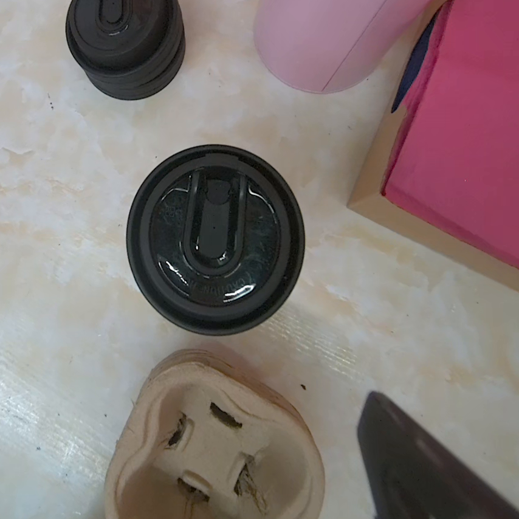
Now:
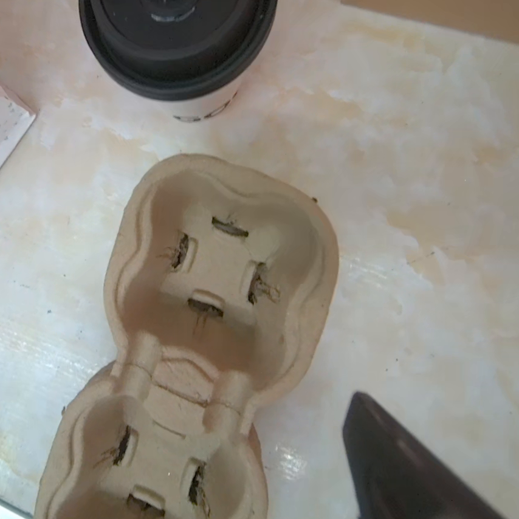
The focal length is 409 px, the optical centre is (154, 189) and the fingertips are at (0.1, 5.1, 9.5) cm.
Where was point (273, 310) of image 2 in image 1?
out of view
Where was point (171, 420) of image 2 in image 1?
out of view
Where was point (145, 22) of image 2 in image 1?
[185, 272]
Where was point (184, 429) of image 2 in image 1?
out of view
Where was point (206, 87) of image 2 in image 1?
[229, 333]
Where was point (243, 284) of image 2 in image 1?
[231, 474]
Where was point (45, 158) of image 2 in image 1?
[57, 294]
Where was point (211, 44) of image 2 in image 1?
[240, 310]
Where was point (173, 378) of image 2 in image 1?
out of view
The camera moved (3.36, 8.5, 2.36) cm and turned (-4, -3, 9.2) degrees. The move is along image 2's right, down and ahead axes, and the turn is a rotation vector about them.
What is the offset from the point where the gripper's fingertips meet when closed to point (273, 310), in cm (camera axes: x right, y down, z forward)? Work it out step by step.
Same point in image 1: out of view, so can't triangulate
Depth by eye ≈ 21.4 cm
Right of the camera ≈ 6.2 cm
Down from the camera ≈ 5.9 cm
From the fingertips = (right, down, depth) − fingertips = (6.2, 5.9, 21.4) − (0.1, 5.1, 9.5) = (6.1, 0.8, 11.9) cm
Would closing now pinch that exact spot? no
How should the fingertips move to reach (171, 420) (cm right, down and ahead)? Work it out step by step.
Same point in image 1: out of view, so can't triangulate
Depth by eye ≈ 20.2 cm
Right of the camera ≈ 0.8 cm
Down from the camera ≈ 10.7 cm
From the fingertips = (right, down, depth) − fingertips = (0.8, 10.7, 20.2) − (0.1, 5.1, 9.5) = (0.7, 5.6, 10.7) cm
Would closing now pinch that exact spot? no
